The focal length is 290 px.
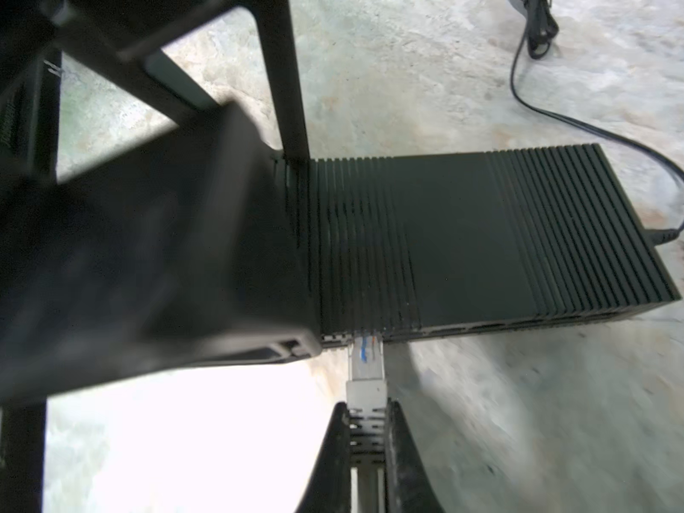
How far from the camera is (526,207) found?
0.106m

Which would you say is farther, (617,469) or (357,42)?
(357,42)

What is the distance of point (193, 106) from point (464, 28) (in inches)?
7.25

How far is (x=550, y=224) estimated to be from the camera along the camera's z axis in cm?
10.2

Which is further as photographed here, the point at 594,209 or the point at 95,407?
the point at 95,407

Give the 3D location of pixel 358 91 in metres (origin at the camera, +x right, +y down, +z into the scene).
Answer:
(0.011, -0.095, 0.175)

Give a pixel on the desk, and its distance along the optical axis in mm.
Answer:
(522, 422), 106 mm

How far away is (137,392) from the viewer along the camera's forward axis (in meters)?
0.129

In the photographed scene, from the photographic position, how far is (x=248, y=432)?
118 millimetres

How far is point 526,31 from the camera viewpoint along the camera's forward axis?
0.584ft

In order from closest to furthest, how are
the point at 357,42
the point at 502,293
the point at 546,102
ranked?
the point at 502,293 → the point at 546,102 → the point at 357,42

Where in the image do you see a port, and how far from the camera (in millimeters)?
(364, 340), 96 millimeters

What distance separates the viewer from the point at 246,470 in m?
0.113

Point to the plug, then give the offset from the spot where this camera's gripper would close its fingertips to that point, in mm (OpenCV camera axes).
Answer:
(366,368), offset (1, -15, -1)

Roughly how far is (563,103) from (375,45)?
12.1cm

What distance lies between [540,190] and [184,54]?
233 millimetres

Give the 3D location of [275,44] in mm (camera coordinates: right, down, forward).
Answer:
(-18, -57, 83)

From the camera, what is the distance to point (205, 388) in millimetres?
126

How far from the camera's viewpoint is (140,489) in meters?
0.117

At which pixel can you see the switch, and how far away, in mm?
[477,240], 102 mm

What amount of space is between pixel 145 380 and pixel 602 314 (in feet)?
0.598
